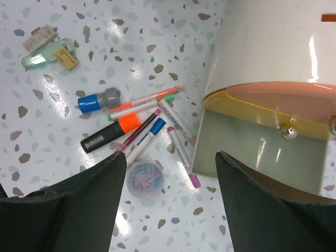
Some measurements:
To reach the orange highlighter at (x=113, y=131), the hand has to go left.
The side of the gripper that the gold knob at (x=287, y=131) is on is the right.
